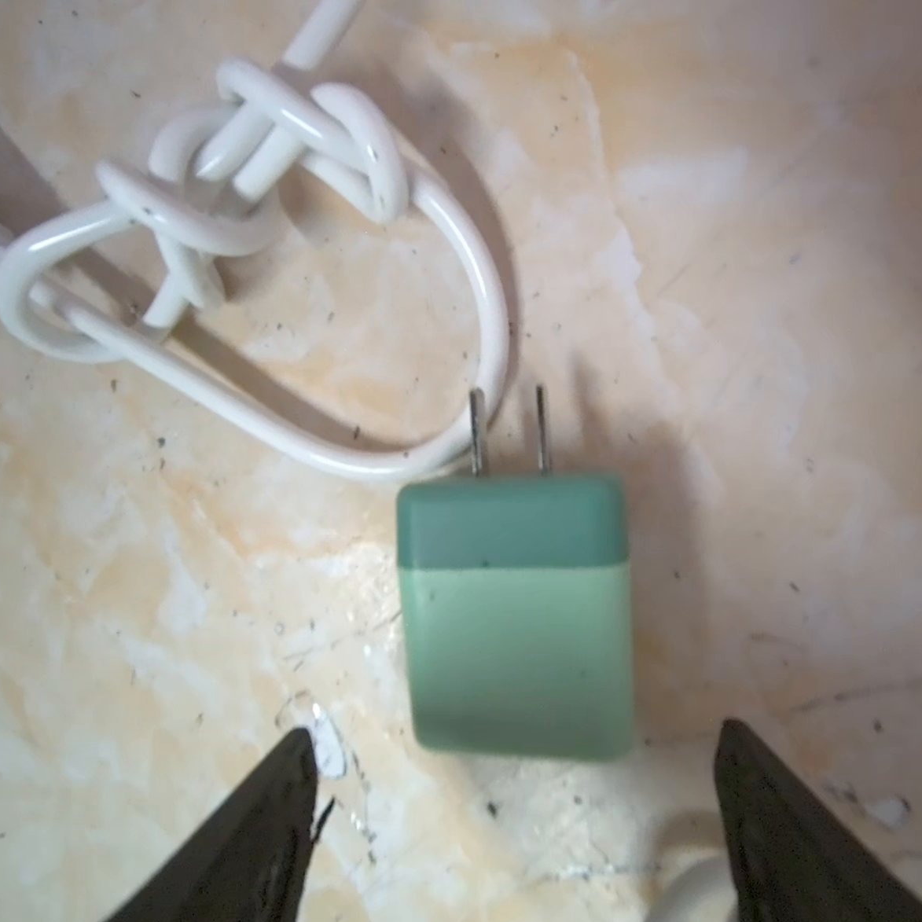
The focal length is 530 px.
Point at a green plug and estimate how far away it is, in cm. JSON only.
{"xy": [512, 548], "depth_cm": 9.0}
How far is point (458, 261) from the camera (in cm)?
11.7
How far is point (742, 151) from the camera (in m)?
0.104
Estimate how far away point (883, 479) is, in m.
0.100
